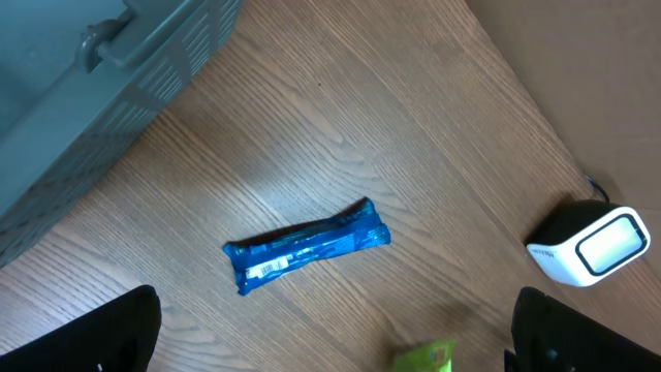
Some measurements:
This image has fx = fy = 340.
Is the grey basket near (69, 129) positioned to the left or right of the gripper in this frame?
left

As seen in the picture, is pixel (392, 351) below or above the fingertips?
below

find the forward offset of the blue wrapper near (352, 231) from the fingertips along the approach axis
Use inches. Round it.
10 inches

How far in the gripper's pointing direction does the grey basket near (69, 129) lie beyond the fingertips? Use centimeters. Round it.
8 centimeters

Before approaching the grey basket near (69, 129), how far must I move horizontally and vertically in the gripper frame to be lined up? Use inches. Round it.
5 inches left; 1 inch up

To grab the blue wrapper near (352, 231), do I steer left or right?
right

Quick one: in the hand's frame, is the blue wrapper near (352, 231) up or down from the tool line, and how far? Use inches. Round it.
6 inches down

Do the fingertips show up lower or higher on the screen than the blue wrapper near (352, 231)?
lower

